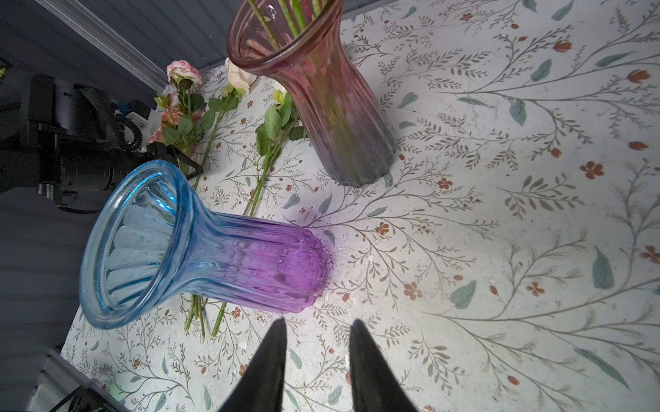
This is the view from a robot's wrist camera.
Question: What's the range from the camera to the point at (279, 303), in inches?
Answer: 9.7 in.

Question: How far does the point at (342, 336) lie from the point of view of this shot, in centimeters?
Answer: That's 27.9 cm.

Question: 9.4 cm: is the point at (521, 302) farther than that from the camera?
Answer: yes

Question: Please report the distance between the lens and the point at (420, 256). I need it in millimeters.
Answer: I'd say 270 mm.

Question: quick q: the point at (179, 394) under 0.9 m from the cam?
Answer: yes

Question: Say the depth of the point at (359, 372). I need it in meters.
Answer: The depth is 0.082 m.

